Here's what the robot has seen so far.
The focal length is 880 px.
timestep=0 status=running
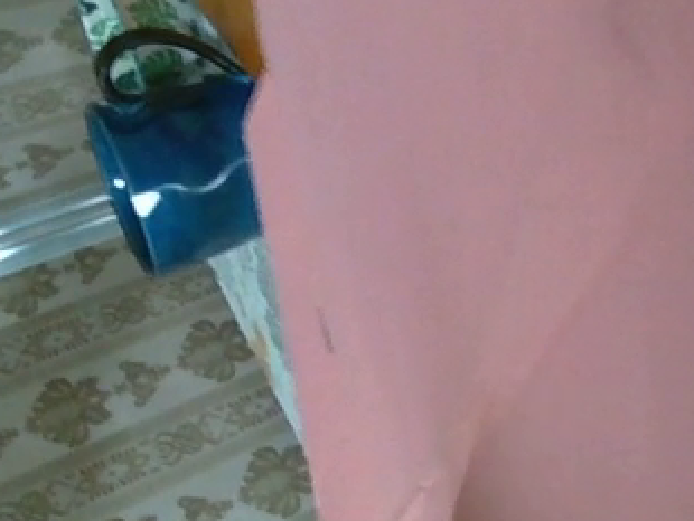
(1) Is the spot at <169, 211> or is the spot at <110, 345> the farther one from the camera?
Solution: spot at <110, 345>
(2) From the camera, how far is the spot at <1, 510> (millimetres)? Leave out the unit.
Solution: 774
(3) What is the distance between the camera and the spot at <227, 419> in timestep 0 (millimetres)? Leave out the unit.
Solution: 827
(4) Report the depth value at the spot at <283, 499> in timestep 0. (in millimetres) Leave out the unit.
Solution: 792
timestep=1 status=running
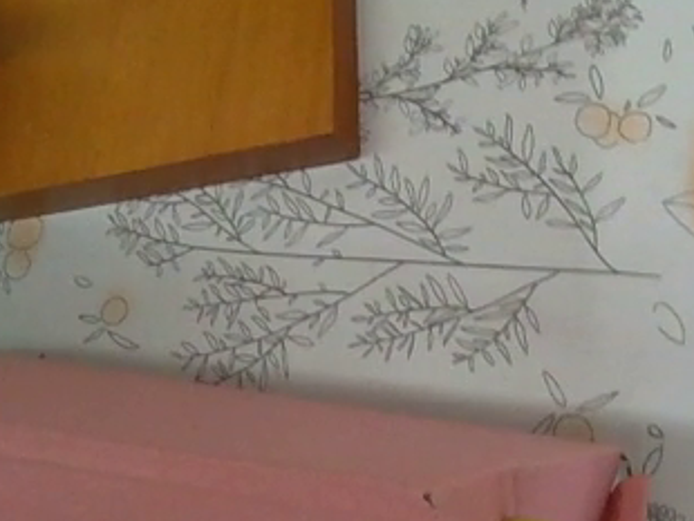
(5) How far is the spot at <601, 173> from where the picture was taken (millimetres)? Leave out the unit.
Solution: 209
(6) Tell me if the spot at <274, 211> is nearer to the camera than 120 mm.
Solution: no
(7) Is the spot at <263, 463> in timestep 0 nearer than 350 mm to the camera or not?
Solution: no
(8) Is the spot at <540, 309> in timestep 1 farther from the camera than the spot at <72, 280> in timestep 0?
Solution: no
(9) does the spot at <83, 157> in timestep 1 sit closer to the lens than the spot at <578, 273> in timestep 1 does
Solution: no
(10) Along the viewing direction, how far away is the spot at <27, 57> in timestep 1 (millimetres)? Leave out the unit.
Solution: 269
